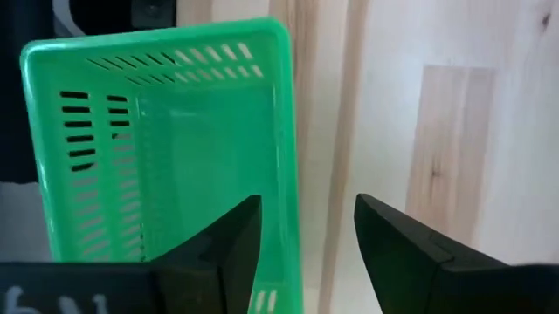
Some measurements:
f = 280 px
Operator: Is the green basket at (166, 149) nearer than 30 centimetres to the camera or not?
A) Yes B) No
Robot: A
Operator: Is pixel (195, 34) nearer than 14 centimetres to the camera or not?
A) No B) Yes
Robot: B
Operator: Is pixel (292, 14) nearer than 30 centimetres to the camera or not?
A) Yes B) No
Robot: A
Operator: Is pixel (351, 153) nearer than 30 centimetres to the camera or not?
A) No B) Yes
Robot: B
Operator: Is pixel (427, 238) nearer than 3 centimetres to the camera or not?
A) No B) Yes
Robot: A
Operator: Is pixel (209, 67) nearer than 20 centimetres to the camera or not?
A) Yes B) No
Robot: A
